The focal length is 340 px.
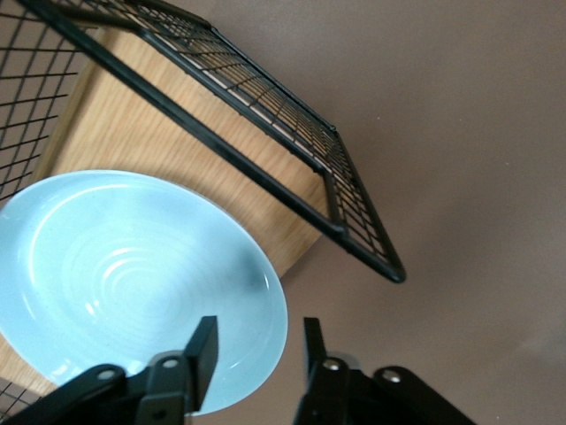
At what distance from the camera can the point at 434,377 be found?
46.1 cm

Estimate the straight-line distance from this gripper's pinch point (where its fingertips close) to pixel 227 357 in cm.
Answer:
6.7

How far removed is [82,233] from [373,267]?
171mm

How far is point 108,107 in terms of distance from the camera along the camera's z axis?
0.175 m

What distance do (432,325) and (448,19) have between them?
13.23 inches

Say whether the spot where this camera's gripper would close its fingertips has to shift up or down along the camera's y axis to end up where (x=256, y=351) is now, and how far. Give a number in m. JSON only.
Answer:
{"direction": "down", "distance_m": 0.024}

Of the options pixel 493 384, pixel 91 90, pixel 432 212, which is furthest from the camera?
pixel 493 384

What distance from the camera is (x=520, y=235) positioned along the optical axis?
0.367 meters

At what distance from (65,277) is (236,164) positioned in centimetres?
17.6

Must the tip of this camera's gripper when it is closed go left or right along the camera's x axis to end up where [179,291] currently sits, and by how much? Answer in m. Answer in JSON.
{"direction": "left", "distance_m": 0.054}

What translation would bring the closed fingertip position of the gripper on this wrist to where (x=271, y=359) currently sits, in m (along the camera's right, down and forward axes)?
(0.002, 0.026, 0.037)

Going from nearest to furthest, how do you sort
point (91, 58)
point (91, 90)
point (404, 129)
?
point (91, 58)
point (91, 90)
point (404, 129)

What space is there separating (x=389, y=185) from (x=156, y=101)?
0.298 meters

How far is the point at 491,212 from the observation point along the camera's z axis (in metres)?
0.358

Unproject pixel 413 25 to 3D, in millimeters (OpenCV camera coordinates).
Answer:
(110, -162, 292)

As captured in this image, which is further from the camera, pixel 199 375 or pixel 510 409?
pixel 510 409

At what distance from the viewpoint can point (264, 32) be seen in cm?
30.0

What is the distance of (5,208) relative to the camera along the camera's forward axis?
0.175m

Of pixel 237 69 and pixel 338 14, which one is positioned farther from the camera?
pixel 338 14

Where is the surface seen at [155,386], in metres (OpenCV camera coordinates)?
(-0.040, 0.053, 0.105)

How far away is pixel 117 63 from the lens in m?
0.089

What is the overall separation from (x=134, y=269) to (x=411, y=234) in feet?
0.930

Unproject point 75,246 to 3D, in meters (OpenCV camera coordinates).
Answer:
(-0.124, 0.019, 0.201)

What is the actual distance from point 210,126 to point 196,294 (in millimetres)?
102

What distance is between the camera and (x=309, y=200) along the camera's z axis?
191 millimetres

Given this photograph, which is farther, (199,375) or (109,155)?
(109,155)

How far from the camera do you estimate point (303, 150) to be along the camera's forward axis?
145mm
